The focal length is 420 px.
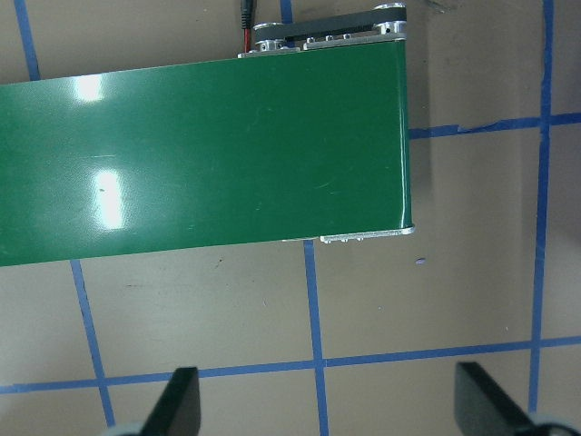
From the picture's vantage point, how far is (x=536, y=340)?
45.4 cm

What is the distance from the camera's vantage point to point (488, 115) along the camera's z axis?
399 millimetres

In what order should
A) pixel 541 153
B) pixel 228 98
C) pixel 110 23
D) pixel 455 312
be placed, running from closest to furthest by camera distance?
1. pixel 228 98
2. pixel 110 23
3. pixel 541 153
4. pixel 455 312

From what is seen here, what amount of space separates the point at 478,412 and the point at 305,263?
310mm

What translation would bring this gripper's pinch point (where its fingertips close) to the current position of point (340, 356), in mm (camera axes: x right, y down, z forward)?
(38, 94, 298)

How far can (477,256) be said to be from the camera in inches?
17.00

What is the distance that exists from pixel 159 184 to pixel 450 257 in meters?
0.293

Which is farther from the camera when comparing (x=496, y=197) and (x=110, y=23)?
(x=496, y=197)

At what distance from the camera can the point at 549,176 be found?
413 mm

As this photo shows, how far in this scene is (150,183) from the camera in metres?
0.348

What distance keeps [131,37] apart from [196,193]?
16.3cm

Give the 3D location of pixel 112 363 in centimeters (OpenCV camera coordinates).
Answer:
(-20.2, 16.3, 46.1)

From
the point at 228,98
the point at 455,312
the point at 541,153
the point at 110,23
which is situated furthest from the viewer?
the point at 455,312

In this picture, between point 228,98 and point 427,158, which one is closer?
point 228,98

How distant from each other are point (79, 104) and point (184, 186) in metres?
0.104

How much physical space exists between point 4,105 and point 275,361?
348mm

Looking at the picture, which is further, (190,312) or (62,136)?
(190,312)

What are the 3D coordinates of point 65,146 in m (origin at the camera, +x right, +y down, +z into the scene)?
(-0.188, -0.056, 0.342)

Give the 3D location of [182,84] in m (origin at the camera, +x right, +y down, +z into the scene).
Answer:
(-0.090, -0.104, 0.331)

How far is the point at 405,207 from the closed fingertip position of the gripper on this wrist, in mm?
217

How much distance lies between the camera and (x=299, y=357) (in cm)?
45.8

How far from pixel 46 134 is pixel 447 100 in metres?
0.352

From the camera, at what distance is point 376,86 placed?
33.0cm

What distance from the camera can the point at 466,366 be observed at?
139 millimetres

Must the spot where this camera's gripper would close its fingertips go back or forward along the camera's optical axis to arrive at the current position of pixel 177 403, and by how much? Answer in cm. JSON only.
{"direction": "back", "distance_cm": 4.0}

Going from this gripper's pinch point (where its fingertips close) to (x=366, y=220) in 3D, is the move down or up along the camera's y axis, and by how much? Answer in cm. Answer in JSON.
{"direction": "up", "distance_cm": 5.6}

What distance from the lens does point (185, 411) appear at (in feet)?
0.412
